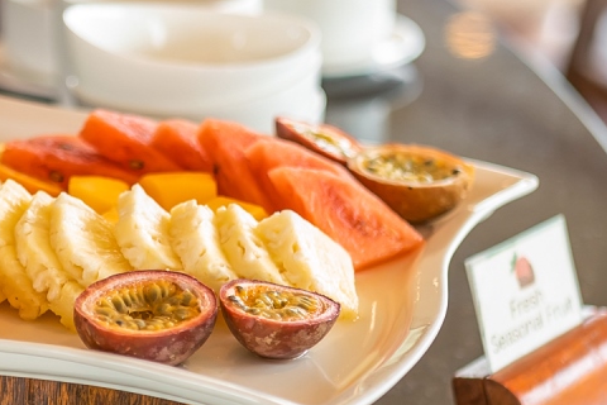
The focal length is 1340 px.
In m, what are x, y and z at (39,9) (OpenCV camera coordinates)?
(-0.25, -0.19, 1.27)

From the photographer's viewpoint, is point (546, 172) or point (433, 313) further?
point (546, 172)

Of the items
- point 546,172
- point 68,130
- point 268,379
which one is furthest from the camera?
point 546,172

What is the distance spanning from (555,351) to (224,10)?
0.41 metres

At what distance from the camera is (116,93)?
3.34ft

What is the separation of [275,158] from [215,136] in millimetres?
48

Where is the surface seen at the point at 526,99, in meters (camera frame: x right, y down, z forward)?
(0.24, -0.11, 1.43)

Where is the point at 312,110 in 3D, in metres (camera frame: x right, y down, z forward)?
(0.01, -0.07, 1.07)

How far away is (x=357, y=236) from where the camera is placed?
80 centimetres

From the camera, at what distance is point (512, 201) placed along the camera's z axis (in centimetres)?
120

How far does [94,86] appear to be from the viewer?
1.03 metres

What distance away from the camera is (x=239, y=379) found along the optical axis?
0.67 metres

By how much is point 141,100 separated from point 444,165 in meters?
0.26

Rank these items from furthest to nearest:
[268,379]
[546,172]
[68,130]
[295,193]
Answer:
1. [546,172]
2. [68,130]
3. [295,193]
4. [268,379]

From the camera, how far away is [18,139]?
906 millimetres

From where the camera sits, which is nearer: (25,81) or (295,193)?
(295,193)

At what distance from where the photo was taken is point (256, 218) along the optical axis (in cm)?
80

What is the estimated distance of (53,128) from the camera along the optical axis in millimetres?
955

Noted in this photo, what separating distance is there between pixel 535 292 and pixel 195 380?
0.33m

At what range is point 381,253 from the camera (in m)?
0.80

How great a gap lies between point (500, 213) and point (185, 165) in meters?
0.40

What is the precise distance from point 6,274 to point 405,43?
0.83m

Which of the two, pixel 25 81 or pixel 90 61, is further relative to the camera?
pixel 25 81
